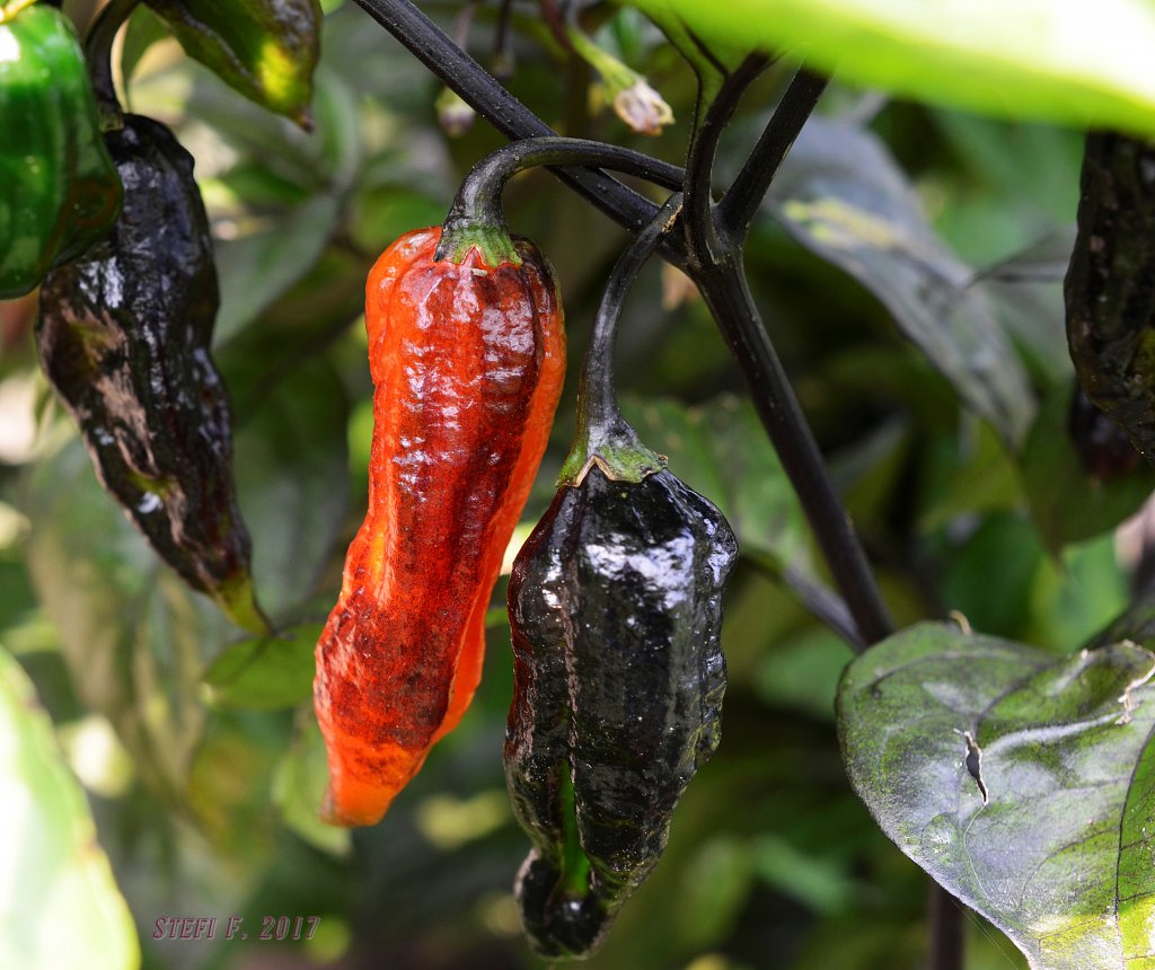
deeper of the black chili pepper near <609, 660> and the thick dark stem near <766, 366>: the thick dark stem
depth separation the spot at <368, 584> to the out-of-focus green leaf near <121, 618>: 11 cm
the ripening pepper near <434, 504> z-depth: 19 cm
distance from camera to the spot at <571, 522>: 18 cm
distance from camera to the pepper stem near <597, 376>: 19 cm
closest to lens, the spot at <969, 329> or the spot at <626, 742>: the spot at <626, 742>
